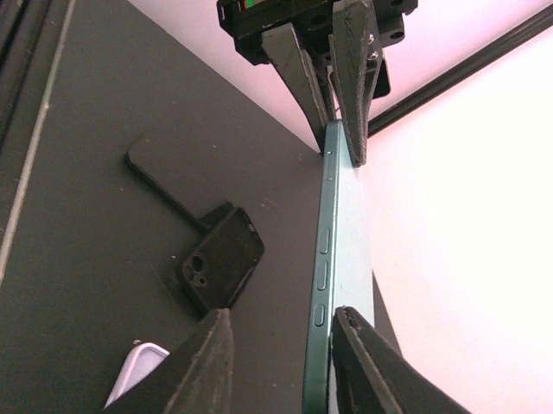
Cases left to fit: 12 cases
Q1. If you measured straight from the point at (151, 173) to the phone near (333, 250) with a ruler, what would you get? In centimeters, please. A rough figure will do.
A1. 29 cm

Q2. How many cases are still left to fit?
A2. 12 cases

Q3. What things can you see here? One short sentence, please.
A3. There are two dark grippers, a teal phone-shaped object, a black phone or case, a flat dark slab and part of a pale, rounded item on a dark surface.

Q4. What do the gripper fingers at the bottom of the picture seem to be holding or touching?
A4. A teal phone-shaped object

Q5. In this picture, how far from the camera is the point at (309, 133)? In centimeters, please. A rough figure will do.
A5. 90 cm

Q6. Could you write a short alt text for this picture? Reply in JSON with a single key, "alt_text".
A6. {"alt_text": "Robot grippers at a dark tabletop with phone-like items, seen from a wrist camera"}

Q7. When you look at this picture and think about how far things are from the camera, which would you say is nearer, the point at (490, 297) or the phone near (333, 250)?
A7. the phone near (333, 250)

